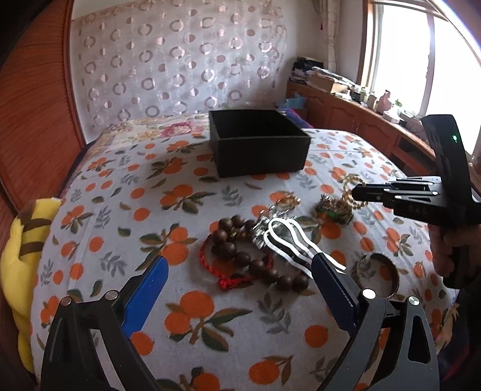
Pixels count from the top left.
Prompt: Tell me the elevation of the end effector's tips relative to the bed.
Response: About 32mm.

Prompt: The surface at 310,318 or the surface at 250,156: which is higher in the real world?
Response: The surface at 250,156.

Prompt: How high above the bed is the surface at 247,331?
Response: About 0mm.

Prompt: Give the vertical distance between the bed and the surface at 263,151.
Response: About 37mm.

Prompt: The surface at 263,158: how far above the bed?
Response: About 26mm.

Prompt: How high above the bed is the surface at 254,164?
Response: About 18mm.

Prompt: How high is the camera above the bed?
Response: About 149mm.

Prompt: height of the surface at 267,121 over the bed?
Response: About 35mm.

